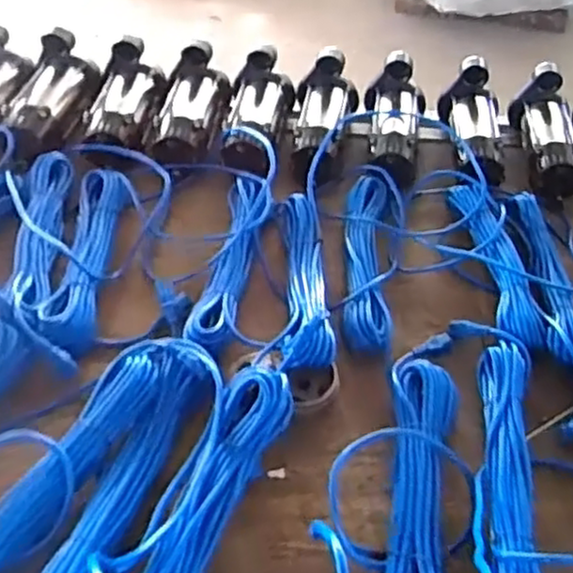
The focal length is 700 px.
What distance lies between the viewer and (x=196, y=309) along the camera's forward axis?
1.05 m

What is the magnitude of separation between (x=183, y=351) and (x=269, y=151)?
15.09 inches

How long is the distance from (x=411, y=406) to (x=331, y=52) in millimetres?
716

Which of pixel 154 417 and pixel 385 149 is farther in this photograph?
pixel 385 149

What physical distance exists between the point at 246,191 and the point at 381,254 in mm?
251

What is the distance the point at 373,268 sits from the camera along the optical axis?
3.644 feet

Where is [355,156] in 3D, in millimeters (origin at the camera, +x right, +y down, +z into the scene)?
(135, -255, 1330)

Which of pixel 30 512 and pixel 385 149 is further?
pixel 385 149

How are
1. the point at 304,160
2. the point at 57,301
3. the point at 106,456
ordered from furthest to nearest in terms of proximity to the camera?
the point at 304,160
the point at 57,301
the point at 106,456

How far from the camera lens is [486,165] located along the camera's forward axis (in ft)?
3.88

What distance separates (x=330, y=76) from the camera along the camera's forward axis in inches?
53.18

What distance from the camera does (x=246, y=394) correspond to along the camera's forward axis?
2.946 feet

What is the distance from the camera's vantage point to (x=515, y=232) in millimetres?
1120

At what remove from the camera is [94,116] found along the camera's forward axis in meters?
1.30

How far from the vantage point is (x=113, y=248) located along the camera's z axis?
3.717 feet

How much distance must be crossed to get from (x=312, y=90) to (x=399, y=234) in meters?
0.40

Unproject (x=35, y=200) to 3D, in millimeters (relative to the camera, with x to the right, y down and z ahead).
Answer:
(-401, -148, 1191)

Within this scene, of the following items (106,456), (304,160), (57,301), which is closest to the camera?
(106,456)

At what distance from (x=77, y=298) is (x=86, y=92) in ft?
1.65

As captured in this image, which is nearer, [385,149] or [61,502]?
[61,502]

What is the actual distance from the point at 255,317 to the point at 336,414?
0.752 ft

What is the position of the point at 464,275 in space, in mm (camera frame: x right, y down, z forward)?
(292, -19, 1125)

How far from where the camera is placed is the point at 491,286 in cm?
109.9
